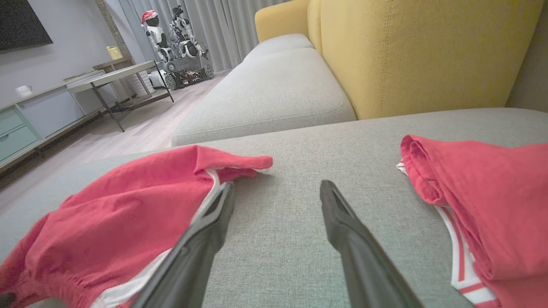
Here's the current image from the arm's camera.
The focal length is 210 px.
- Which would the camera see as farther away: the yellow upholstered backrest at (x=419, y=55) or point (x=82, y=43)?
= point (x=82, y=43)
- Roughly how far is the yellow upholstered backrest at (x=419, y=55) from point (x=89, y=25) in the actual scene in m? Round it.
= 3.61
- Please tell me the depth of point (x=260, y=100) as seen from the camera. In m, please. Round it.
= 0.63
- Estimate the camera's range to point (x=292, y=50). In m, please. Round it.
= 1.29
